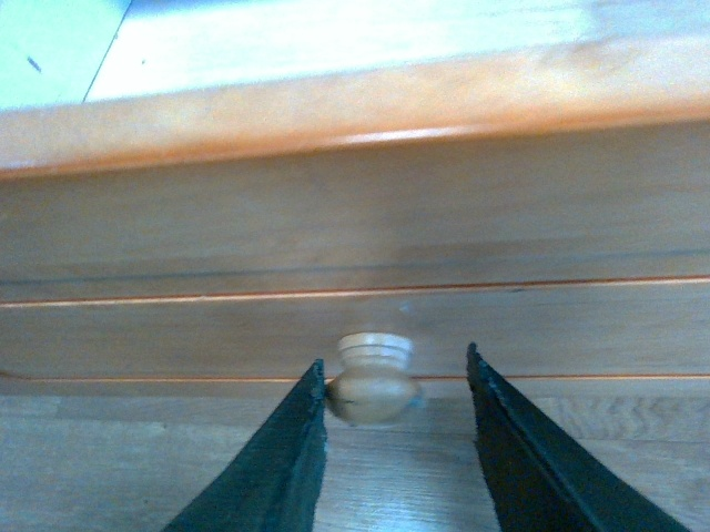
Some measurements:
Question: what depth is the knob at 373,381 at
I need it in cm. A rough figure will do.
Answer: Around 10 centimeters

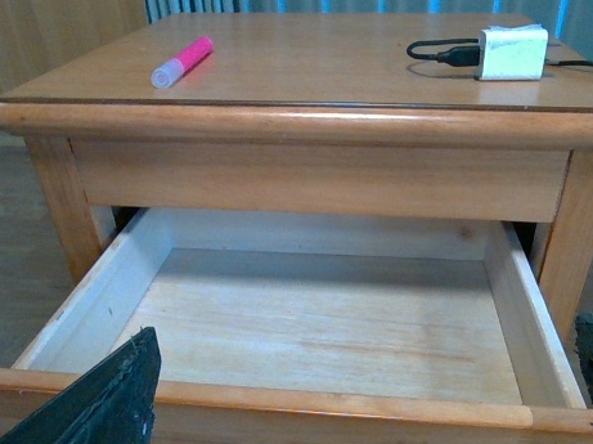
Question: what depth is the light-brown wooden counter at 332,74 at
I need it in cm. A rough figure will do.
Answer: Around 43 centimeters

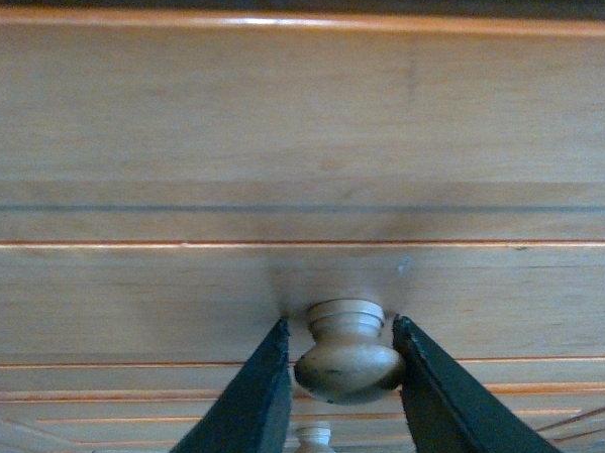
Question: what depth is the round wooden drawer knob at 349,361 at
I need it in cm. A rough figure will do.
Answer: Around 8 centimeters

